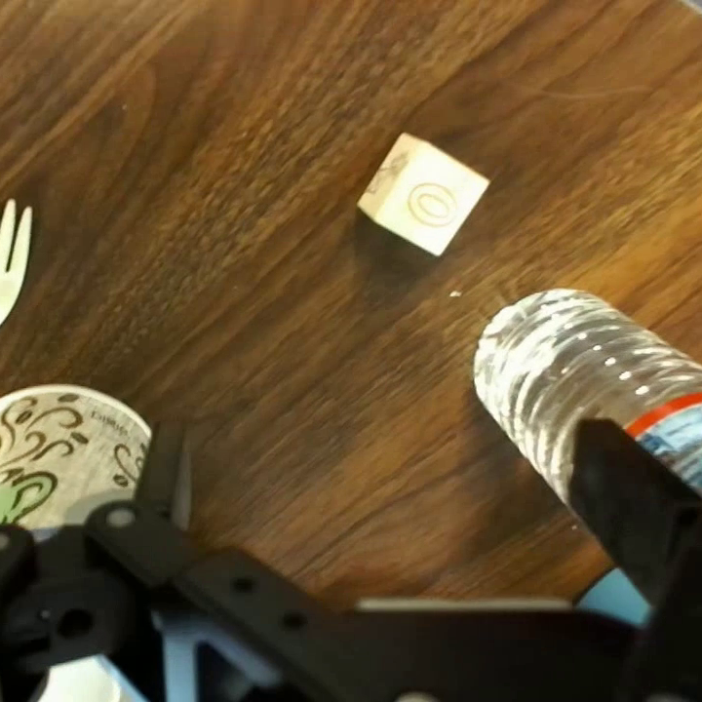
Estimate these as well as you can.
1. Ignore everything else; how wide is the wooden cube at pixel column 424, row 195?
0.037 m wide.
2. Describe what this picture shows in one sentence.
A black gripper is over a dark wood-grain surface with a pale wooden block, a clear plastic bottle, a patterned paper cup and part of a fork on it.
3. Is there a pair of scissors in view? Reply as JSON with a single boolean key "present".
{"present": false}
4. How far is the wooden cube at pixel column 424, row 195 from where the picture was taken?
That's 0.243 m.
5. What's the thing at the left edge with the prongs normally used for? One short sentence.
It's used for picking up and eating food.
